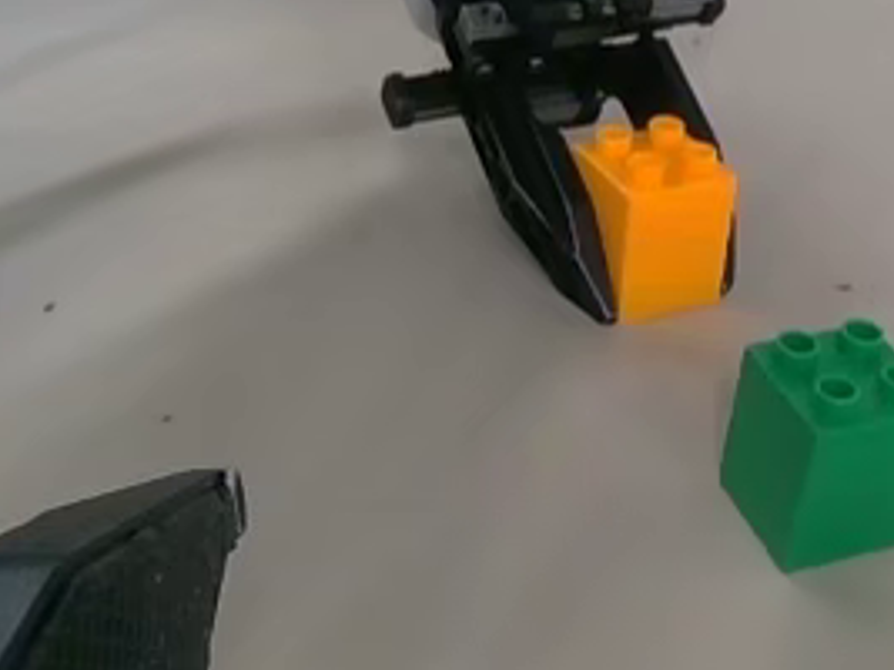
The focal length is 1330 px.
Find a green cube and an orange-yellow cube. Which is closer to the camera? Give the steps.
Green cube: at (835, 430), depth ≈ 26.1 cm
Orange-yellow cube: at (664, 185), depth ≈ 33.2 cm
Depths: 26.1 < 33.2
Answer: green cube
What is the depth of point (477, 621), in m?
0.273
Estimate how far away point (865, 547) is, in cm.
29.2
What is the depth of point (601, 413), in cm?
33.2
